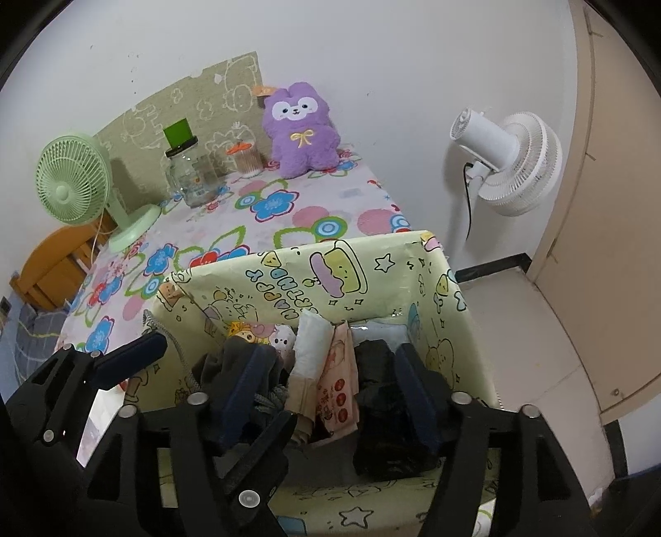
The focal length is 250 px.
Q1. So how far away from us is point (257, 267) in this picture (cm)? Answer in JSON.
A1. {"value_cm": 15.9}

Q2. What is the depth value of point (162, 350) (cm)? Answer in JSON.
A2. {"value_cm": 13.1}

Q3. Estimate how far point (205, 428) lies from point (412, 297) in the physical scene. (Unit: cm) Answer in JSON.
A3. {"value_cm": 15.6}

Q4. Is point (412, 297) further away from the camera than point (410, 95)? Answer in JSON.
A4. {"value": false}

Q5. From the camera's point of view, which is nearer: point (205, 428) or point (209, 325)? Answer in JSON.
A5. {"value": "point (205, 428)"}

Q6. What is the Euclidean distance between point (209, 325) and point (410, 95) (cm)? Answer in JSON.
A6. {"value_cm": 63.9}

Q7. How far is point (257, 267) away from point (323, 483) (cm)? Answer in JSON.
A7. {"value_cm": 15.5}

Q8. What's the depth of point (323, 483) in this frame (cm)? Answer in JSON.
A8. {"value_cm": 13.5}

